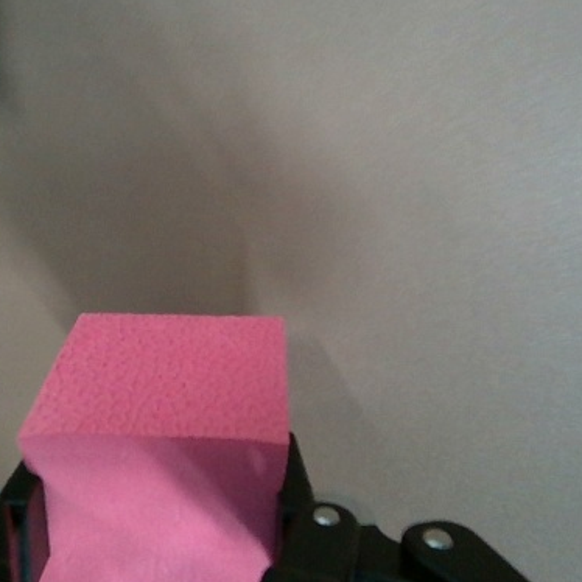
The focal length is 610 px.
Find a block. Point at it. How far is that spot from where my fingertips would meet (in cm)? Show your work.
Where the fingertips would meet: pixel (167, 480), depth ≈ 16.4 cm
Block: pixel (157, 425), depth ≈ 12.6 cm
Ahead = object depth - fingertip depth = 12.6 - 16.4 = -3.8 cm
Right of the fingertips ≈ 0.0 cm
Down from the fingertips ≈ -2.6 cm
Distance = √(ahead² + right² + down²) = √((-3.8)² + 0.0² + (-2.6)²) = 4.6 cm
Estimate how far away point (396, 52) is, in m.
0.169
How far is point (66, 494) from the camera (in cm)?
12.9
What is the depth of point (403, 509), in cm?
21.5
